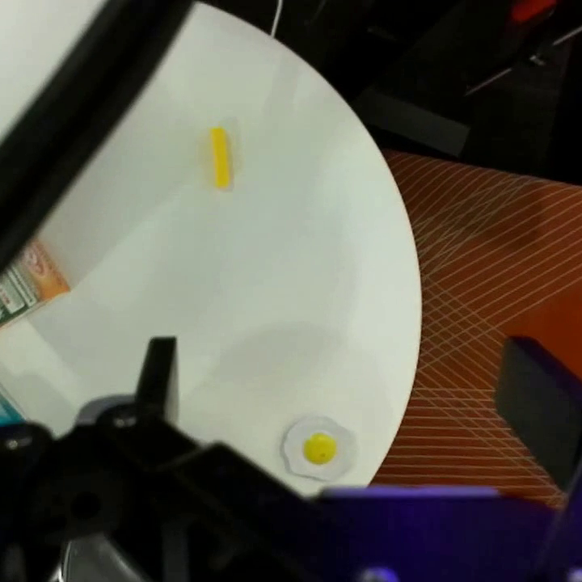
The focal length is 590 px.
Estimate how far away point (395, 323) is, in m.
0.574
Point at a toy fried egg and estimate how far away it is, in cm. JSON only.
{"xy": [318, 449], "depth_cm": 57.6}
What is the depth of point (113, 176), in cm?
54.9
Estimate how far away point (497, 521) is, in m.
0.090
